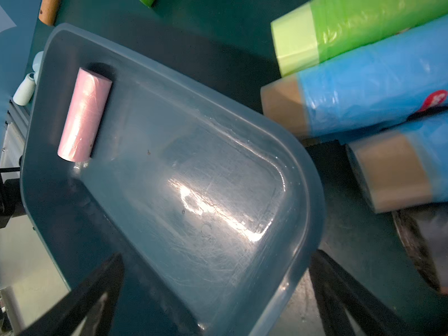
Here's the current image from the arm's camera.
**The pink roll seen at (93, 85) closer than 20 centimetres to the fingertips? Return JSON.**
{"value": false}

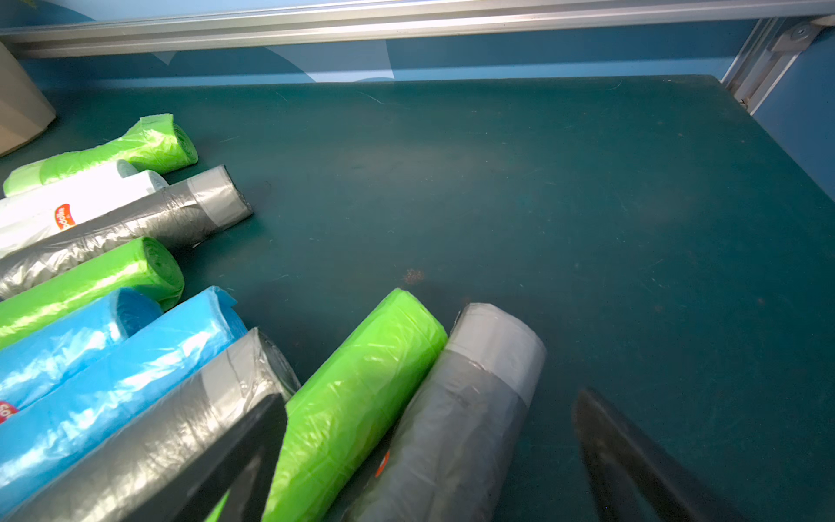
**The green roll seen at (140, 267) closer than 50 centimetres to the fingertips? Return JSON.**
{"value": true}

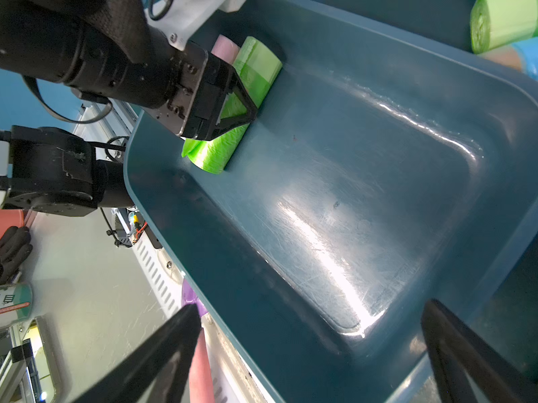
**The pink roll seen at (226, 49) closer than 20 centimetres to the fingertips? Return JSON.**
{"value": false}

